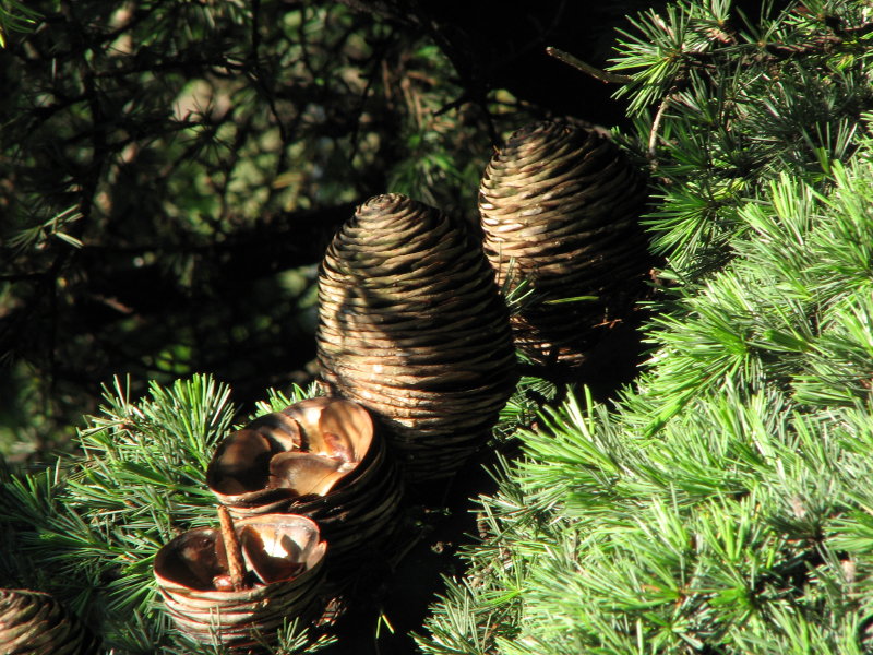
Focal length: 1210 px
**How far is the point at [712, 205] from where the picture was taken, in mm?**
The distance between the lens and the point at [712, 205] is 359 millimeters.

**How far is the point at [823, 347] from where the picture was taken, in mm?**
The distance between the lens and the point at [823, 347] is 299 millimeters.

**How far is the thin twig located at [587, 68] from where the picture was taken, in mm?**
The distance between the lens and the thin twig located at [587, 68] is 368 millimeters.

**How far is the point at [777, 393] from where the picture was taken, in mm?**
The distance between the lens and the point at [777, 393] is 311 millimeters.

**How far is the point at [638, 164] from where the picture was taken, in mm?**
The distance between the lens and the point at [638, 164] is 408 millimeters.

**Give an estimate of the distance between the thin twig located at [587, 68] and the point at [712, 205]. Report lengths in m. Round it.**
The vector from the thin twig located at [587, 68] to the point at [712, 205] has a length of 0.06 meters.

